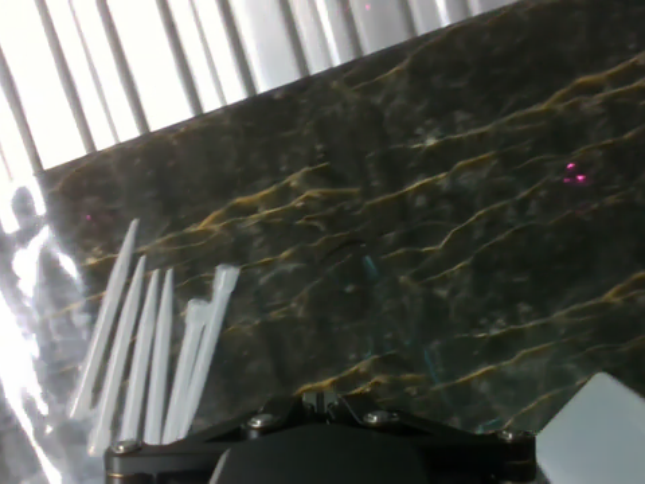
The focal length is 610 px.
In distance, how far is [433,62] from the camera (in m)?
0.42

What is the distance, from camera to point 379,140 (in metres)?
0.43

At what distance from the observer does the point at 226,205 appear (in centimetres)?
43.3

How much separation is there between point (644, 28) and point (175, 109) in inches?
13.03

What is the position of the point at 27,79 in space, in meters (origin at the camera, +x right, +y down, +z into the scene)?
(-0.203, -0.111, 0.422)

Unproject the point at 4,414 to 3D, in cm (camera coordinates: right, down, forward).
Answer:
(-23.2, 12.6, 45.1)

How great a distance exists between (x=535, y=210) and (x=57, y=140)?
0.34 metres

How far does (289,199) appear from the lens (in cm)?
43.3

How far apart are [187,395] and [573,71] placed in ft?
1.18

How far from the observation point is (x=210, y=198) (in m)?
0.43

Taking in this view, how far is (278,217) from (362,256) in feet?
0.22

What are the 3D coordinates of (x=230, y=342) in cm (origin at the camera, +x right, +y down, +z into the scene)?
(-6.7, 7.3, 44.6)

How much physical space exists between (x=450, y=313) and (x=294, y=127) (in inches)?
6.96

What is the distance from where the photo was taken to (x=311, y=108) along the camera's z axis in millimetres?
425

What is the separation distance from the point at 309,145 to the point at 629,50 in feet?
0.76

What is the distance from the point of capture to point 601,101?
42.5cm

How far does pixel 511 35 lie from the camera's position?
41.9 cm

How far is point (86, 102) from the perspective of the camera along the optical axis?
42.4cm
